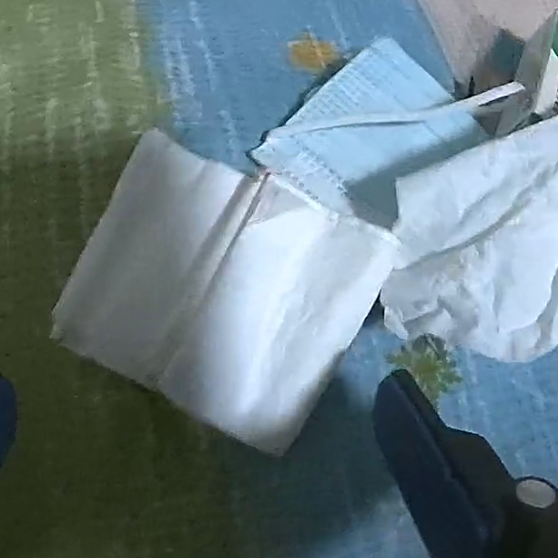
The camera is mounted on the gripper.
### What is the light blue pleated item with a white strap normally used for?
Covering the nose and mouth

### I'd like the distance from the camera to the thing @ (25,147).
16.6cm.

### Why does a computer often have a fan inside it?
A fan moves air through the computer to keep its parts from getting too hot.

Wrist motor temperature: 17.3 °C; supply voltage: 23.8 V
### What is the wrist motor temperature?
17.3 °C

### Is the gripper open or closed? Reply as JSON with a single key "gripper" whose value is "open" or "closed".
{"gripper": "open"}

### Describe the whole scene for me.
Some thin white paper or tissue pieces and a light blue face mask lie together on a colourful surface with green and blue areas. One white piece is flat with a crease down the middle, while another on the right is crumpled. Dark gripper parts show at the lower edges of the picture.

